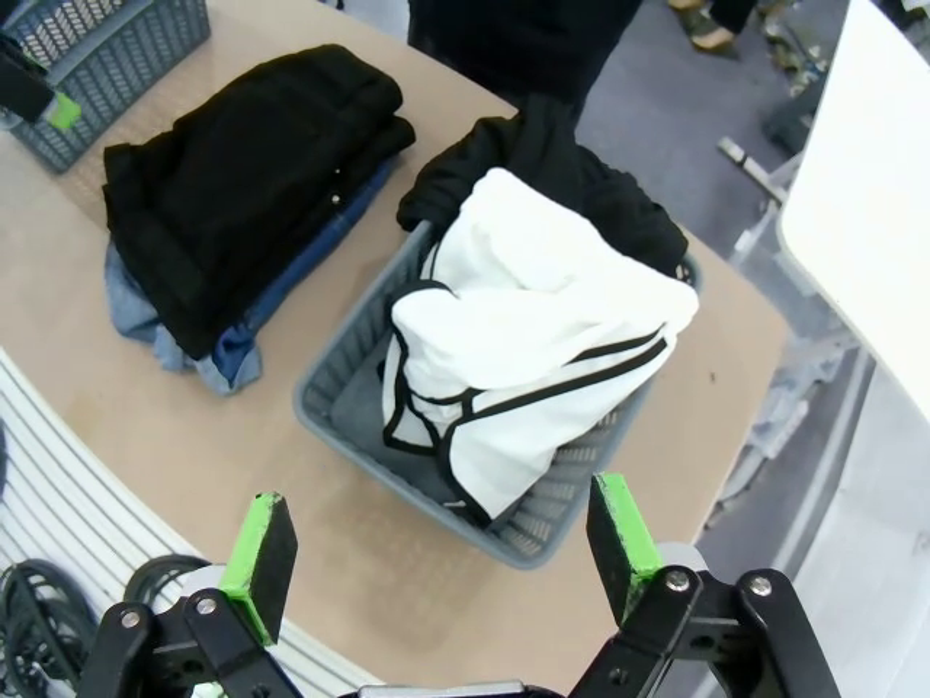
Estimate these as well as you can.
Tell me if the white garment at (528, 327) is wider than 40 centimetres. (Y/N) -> N
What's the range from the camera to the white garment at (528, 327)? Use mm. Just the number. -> 379
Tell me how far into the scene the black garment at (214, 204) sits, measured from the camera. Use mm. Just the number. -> 429
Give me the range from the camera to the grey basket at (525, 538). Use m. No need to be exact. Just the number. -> 0.42
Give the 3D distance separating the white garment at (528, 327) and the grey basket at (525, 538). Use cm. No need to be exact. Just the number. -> 18
